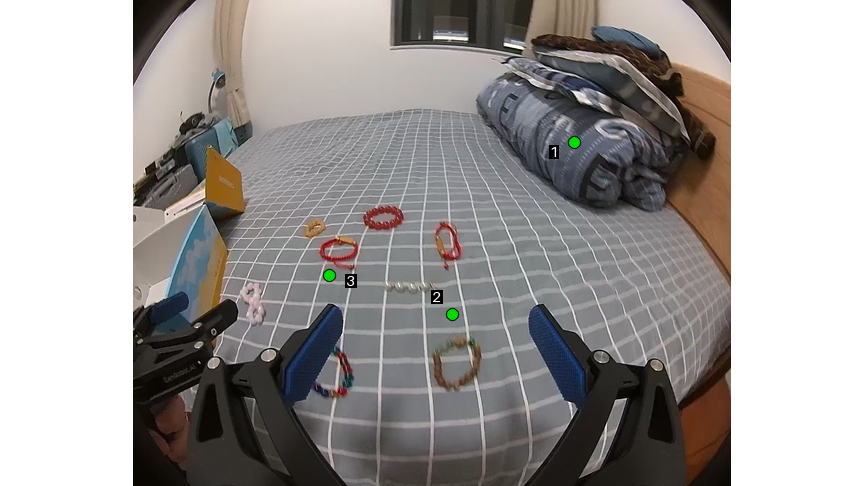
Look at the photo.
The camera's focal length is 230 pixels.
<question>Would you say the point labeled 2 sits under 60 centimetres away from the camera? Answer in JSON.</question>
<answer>{"value": true}</answer>
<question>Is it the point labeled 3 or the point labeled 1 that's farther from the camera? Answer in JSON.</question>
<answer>{"value": "point labeled 1"}</answer>
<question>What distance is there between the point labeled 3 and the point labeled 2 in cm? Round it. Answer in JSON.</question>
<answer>{"value_cm": 18}</answer>
